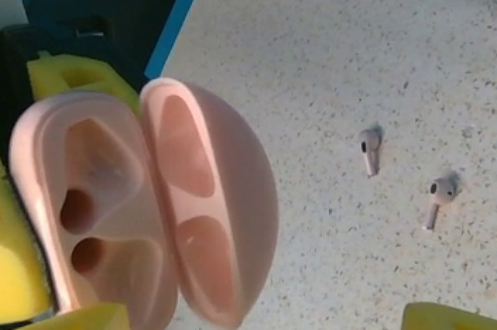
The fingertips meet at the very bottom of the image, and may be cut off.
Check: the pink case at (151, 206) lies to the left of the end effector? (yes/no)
yes
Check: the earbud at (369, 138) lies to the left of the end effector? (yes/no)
no
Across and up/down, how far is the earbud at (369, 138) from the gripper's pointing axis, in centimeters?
right: 7.5 cm, down: 10.4 cm
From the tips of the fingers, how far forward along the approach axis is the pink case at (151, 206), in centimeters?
about 1.7 cm
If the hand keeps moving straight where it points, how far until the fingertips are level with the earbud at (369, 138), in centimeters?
about 26.8 cm
